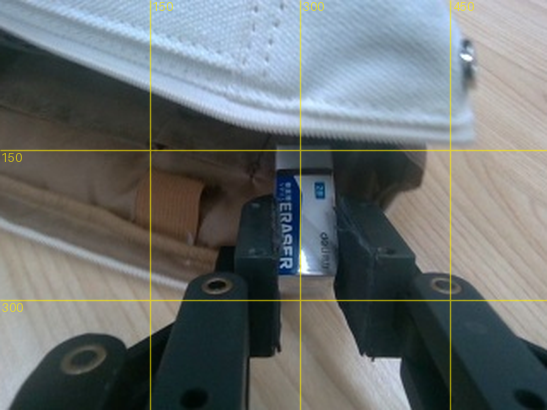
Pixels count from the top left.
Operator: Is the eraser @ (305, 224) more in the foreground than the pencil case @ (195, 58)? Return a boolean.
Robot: false
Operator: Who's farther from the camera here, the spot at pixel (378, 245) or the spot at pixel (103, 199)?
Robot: the spot at pixel (103, 199)
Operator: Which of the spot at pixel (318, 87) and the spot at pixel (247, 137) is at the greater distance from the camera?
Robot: the spot at pixel (247, 137)
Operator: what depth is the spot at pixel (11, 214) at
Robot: ~15.2 centimetres
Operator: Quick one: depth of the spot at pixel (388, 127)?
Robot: ~6.1 centimetres
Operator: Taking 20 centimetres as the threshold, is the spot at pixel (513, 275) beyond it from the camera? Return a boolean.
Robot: false
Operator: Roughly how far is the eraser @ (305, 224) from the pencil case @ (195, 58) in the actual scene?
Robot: ~4.6 centimetres
